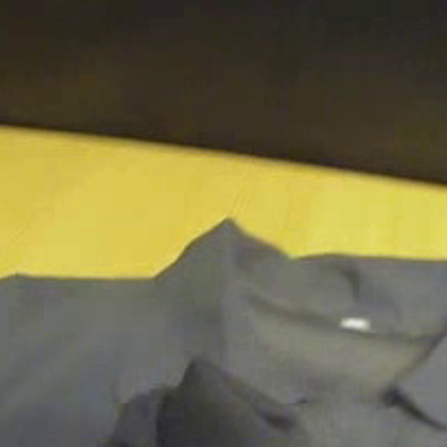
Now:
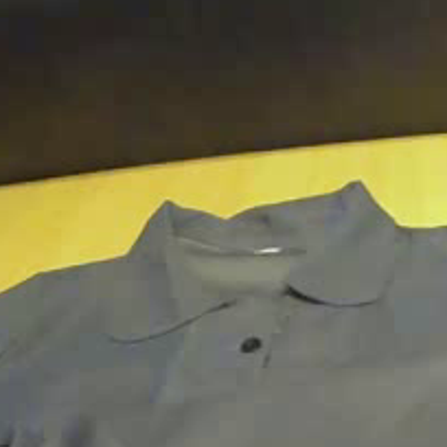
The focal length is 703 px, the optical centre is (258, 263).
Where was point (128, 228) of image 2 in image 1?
[157, 240]
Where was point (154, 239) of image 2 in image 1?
[203, 271]
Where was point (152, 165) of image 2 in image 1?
[183, 148]
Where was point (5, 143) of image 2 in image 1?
out of view
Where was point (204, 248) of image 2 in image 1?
[269, 300]
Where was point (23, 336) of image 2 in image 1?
out of view
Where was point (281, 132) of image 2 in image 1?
[366, 151]
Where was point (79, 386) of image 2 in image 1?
out of view
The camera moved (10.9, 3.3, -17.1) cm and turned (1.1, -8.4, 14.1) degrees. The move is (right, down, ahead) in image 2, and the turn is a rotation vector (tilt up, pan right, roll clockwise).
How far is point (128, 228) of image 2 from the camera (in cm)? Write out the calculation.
Match in image 1: (157, 240)
Lens distortion: too large to triangulate
Depth by eye ~ 63.4 cm
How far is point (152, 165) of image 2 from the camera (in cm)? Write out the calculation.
Match in image 1: (183, 148)
Lens distortion: too large to triangulate
Depth by eye ~ 73.6 cm
